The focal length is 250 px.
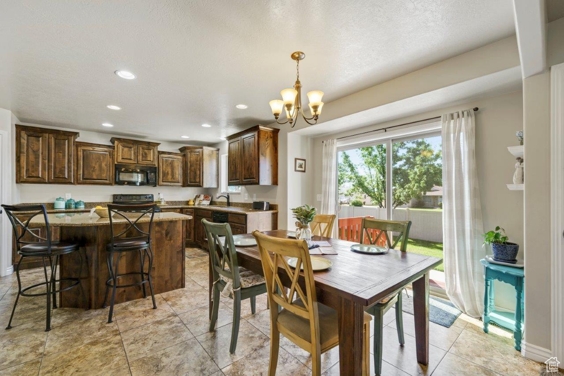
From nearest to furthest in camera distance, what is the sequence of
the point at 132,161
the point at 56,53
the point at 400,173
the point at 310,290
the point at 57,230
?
the point at 310,290
the point at 56,53
the point at 400,173
the point at 57,230
the point at 132,161

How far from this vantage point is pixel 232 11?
171 centimetres

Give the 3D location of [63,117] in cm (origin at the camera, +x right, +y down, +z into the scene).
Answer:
(-360, -115, 408)

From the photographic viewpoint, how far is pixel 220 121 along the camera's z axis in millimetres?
4301

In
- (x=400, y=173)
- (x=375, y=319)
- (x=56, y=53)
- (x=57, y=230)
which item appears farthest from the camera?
(x=57, y=230)

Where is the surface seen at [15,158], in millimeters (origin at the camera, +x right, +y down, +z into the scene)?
(-4303, -484, 3998)

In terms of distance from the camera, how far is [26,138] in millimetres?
4109

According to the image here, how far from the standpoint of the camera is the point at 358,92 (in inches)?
121

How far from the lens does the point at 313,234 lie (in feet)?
10.4

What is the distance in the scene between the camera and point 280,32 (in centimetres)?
192

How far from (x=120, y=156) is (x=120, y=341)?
13.4ft

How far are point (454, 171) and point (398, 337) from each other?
1822 mm

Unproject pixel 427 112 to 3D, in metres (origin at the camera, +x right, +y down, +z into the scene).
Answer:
(1.80, -0.93, 3.06)

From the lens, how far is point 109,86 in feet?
9.50

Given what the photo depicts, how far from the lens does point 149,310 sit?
101 inches

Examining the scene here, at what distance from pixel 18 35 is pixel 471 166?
421 centimetres

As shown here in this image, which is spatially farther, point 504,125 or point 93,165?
point 93,165

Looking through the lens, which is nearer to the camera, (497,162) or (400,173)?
(497,162)

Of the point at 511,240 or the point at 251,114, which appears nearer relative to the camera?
the point at 511,240

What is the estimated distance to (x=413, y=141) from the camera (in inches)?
129

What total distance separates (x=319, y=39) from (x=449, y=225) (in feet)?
7.69

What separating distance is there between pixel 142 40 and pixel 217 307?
232 centimetres

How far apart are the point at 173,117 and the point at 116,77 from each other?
4.53ft
